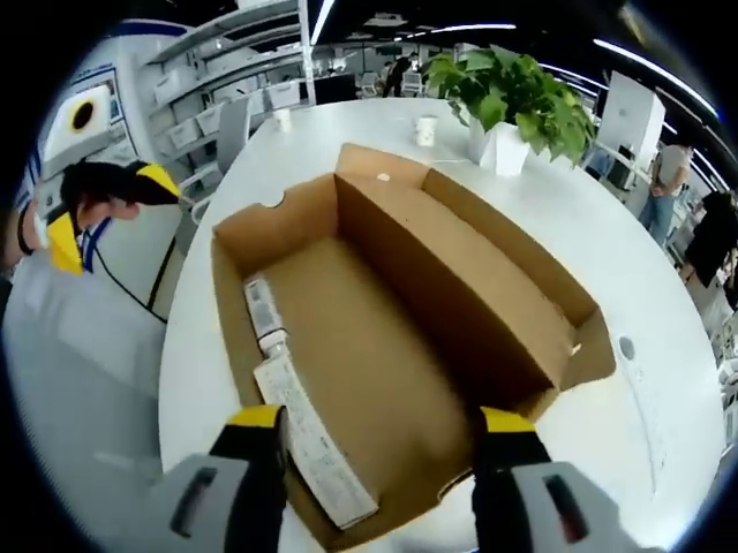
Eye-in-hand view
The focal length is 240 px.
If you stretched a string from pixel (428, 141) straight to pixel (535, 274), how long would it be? 46.7cm
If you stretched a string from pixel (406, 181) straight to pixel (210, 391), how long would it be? 35.8cm
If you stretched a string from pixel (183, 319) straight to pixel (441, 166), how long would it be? 53.3cm
